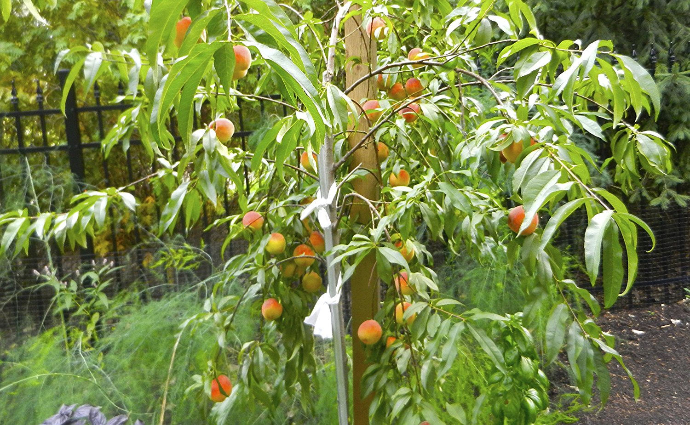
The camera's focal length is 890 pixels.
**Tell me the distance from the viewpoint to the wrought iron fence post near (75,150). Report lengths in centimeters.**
I'd estimate 490.7 cm.

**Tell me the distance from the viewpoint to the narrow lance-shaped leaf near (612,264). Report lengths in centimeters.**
I'd estimate 152.5 cm.

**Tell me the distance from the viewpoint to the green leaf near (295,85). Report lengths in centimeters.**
I'd estimate 128.4 cm.

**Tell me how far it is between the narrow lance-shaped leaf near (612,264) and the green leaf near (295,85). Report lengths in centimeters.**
Approximately 64.3 cm.

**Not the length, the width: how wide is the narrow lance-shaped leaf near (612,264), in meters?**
Approximately 0.032 m.

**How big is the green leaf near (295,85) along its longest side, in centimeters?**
around 17.2 cm

